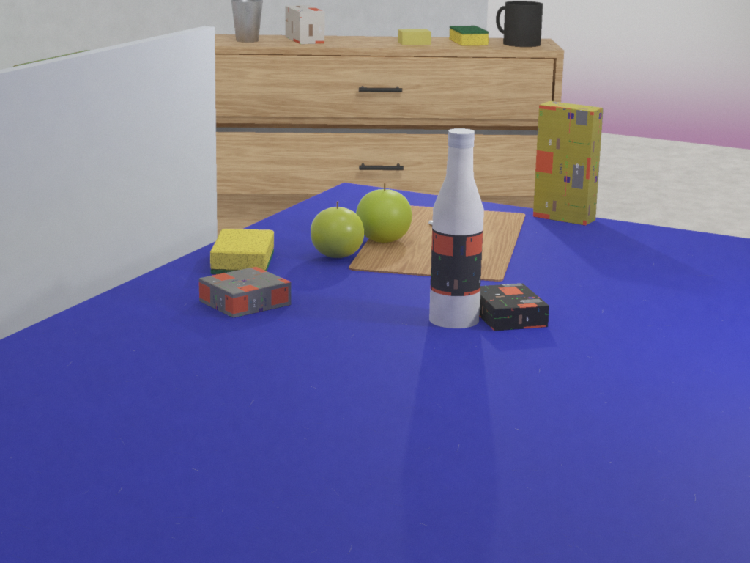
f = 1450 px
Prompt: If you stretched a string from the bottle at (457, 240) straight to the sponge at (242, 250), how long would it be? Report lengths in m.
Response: about 0.34 meters

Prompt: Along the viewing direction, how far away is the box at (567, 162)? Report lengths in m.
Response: about 2.16 meters

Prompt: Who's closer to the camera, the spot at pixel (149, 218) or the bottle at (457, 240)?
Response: the bottle at (457, 240)

